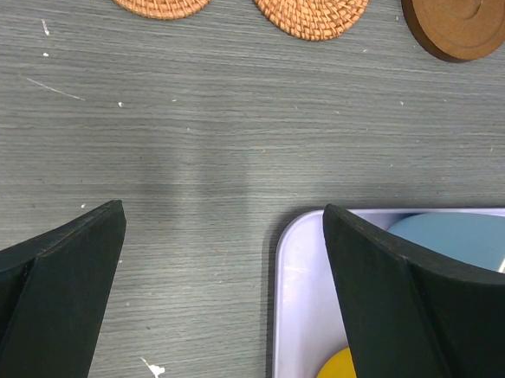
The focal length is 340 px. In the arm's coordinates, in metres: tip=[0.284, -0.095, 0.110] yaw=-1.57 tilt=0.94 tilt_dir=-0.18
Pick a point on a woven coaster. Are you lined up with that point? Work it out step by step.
Woven coaster: pixel (313, 1)
Going straight down, the gripper lands at: (191, 200)
Offset right in the picture ≈ 0.088 m
Offset up in the picture ≈ 0.152 m
Picture right, in the arm's axes = (cos(yaw), sin(yaw)) = (cos(-1.57), sin(-1.57)) = (0.001, -1.000)
Picture up, in the arm's axes = (-sin(yaw), cos(yaw)) = (1.000, 0.001)
Move = offset right × picture right + offset up × picture up = 0.088 × (0.001, -1.000) + 0.152 × (1.000, 0.001) = (0.152, -0.088) m
New position = tip + move = (0.284, -0.095) + (0.152, -0.088) = (0.436, -0.183) m
Length of the move = √(0.152² + (-0.088)²) = 0.176 m
Lined up (within 0.02 m)? 0.176 ≥ 0.02, so no
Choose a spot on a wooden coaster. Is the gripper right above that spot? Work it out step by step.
Wooden coaster: pixel (457, 25)
Going straight down, the gripper lands at: (191, 200)
Offset right in the picture ≈ 0.219 m
Offset up in the picture ≈ 0.148 m
Picture right, in the arm's axes = (cos(yaw), sin(yaw)) = (cos(-1.57), sin(-1.57)) = (0.001, -1.000)
Picture up, in the arm's axes = (-sin(yaw), cos(yaw)) = (1.000, 0.001)
Move = offset right × picture right + offset up × picture up = 0.219 × (0.001, -1.000) + 0.148 × (1.000, 0.001) = (0.148, -0.219) m
New position = tip + move = (0.284, -0.095) + (0.148, -0.219) = (0.432, -0.314) m
Length of the move = √(0.148² + (-0.219)²) = 0.264 m
Lined up (within 0.02 m)? 0.264 ≥ 0.02, so no
